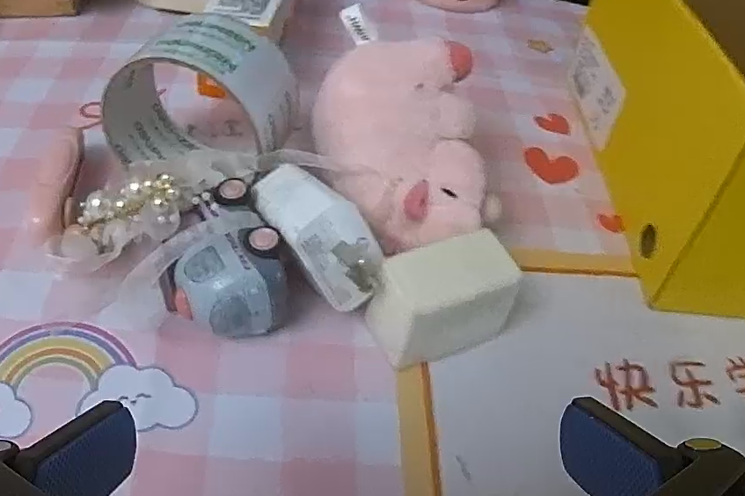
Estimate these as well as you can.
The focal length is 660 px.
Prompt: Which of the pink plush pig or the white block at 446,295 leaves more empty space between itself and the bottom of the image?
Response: The pink plush pig.

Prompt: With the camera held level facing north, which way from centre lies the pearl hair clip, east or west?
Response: West.

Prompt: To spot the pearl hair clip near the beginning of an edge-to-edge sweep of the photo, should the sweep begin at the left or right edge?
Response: Left.

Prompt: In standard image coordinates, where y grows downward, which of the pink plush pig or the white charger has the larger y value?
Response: The white charger.

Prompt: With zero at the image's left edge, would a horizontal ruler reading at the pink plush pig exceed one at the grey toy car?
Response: Yes.

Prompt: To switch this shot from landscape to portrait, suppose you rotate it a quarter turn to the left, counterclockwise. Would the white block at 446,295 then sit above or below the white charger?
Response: Above.

